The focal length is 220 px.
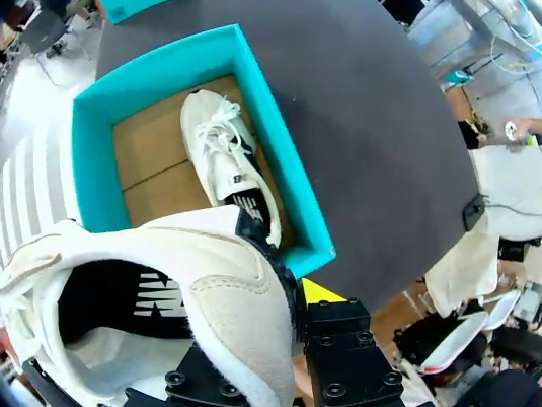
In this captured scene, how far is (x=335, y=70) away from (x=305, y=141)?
20.9 cm

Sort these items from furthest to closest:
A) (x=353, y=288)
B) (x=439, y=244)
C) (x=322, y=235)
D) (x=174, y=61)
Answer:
(x=439, y=244) → (x=353, y=288) → (x=174, y=61) → (x=322, y=235)

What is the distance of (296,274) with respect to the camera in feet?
0.780

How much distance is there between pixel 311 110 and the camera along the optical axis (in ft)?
1.309

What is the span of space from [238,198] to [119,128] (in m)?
0.300

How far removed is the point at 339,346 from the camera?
2.51 inches

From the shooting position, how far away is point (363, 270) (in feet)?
1.309

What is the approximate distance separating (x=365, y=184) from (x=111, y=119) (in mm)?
537

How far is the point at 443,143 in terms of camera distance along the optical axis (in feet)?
1.480

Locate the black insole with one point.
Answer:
(115, 303)

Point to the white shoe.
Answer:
[227,291]

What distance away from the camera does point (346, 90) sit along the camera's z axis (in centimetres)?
41.3

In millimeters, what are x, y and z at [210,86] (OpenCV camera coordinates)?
(-123, -228, 367)

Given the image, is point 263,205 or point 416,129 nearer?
point 263,205

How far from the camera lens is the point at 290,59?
400 mm

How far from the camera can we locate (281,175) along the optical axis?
1.044 ft

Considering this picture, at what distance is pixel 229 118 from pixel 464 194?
0.680 meters

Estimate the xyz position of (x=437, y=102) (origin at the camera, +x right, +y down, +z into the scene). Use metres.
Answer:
(0.511, -0.314, 0.460)
